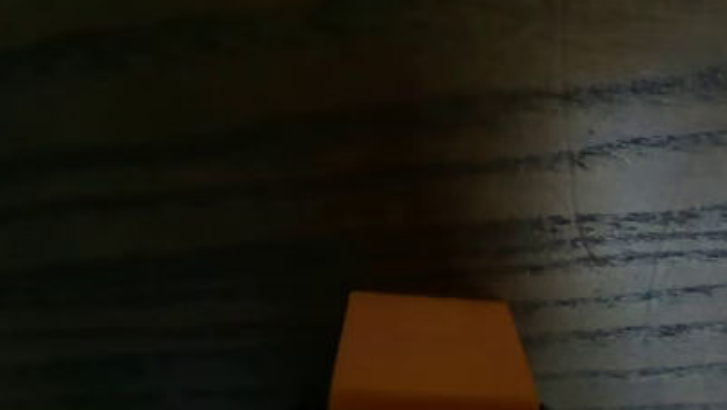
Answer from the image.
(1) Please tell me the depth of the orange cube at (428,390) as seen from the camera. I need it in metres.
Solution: About 0.073m.
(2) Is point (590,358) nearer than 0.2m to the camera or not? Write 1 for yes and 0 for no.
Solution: 1
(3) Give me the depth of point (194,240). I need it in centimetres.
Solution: About 9.4cm.
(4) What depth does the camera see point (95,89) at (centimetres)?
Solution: About 8.8cm.
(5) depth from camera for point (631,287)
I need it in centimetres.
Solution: About 9.1cm.
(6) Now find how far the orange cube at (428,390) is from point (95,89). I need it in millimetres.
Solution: About 63mm.
